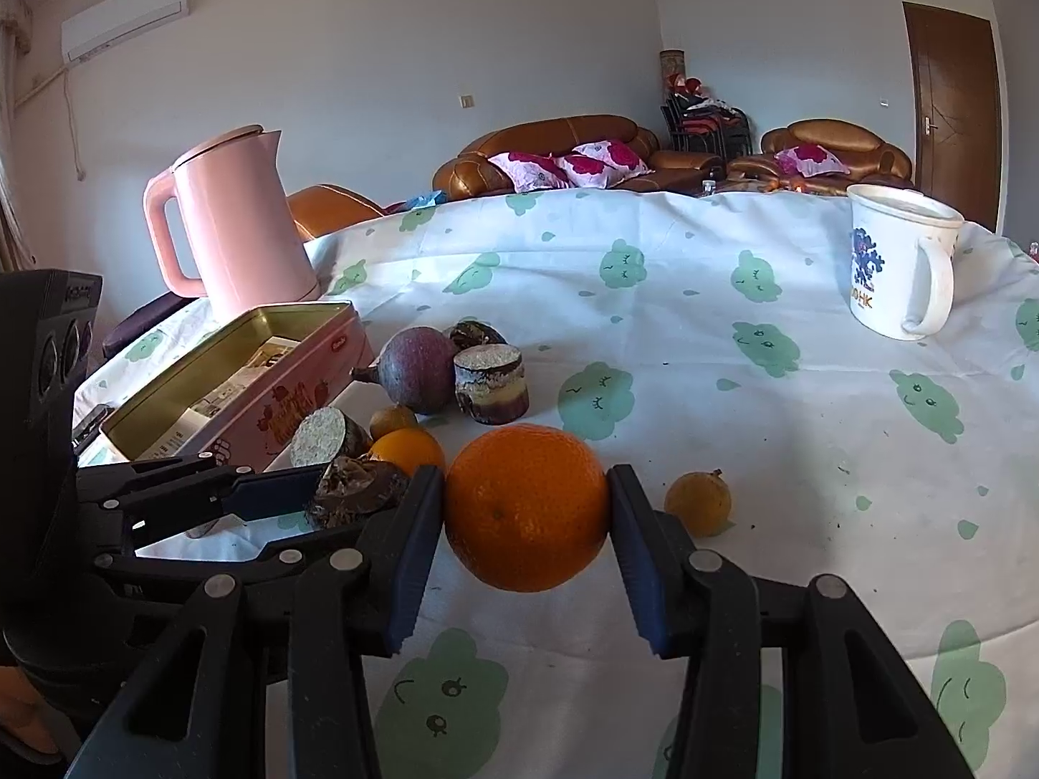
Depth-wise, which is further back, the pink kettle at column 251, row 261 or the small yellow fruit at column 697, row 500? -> The pink kettle is farther.
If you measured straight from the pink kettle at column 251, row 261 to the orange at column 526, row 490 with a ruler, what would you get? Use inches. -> Just about 17.7 in.
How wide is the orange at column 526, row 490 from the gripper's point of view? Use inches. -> Somewhere near 1.6 in.
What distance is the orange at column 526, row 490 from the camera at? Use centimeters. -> About 10.1 cm.
